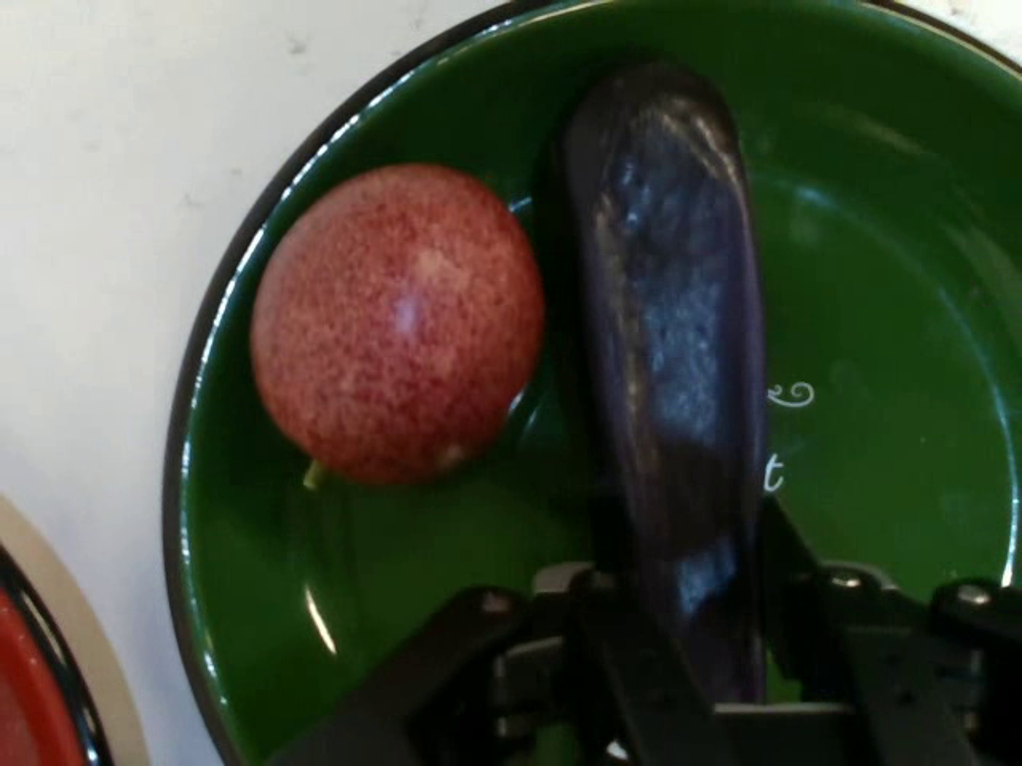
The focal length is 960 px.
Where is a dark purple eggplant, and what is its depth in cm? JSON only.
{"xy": [655, 174], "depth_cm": 16.7}
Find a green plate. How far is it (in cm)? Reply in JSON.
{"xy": [882, 120], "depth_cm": 22.4}
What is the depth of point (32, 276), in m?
0.241
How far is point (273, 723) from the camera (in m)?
0.205
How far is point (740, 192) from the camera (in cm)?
17.0
